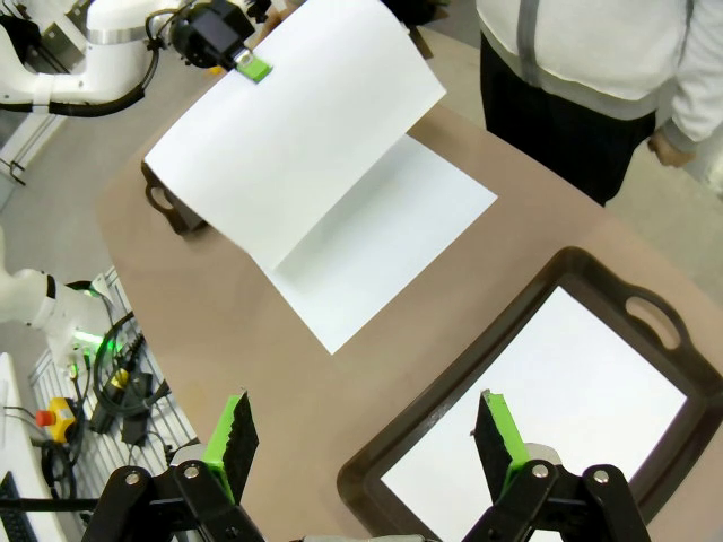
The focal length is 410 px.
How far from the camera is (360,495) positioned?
0.41 metres

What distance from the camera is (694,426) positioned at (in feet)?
1.08

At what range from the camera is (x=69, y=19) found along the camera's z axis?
239.4 cm

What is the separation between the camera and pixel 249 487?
17.82 inches

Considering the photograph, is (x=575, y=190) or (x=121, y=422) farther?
(x=121, y=422)

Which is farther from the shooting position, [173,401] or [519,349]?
[173,401]

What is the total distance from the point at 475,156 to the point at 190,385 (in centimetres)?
51.8

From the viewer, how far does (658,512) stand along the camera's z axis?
29.2cm

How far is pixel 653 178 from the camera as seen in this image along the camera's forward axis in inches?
51.96

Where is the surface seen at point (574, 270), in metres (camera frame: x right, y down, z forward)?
(0.246, -0.015, 0.433)

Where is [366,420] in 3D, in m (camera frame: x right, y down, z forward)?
(0.003, 0.158, 0.450)

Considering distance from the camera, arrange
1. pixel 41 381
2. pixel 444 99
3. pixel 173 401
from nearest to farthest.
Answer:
pixel 173 401
pixel 41 381
pixel 444 99

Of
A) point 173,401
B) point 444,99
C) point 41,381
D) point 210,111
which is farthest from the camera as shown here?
point 444,99

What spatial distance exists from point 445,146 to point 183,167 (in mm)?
366

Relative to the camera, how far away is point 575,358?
15.96 inches

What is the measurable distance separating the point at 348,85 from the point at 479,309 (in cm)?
29.2

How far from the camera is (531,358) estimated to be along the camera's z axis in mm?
420

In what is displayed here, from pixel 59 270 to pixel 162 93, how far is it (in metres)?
1.41

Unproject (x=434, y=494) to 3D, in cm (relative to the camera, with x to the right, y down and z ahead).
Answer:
(7.5, 22.7, 39.4)

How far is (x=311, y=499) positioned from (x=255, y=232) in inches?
12.34

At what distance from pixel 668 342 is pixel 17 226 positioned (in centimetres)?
391.9

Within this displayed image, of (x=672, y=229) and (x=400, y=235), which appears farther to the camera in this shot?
(x=672, y=229)

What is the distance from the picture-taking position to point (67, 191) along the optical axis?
235.2cm
